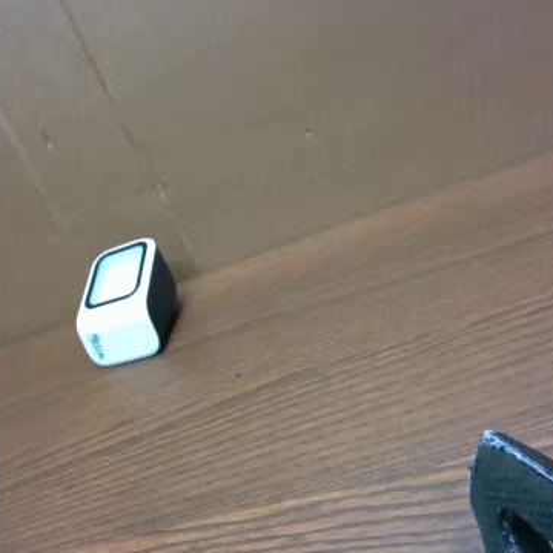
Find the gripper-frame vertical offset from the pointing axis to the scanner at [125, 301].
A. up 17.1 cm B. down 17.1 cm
B
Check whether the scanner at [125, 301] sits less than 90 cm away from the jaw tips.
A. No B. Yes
B
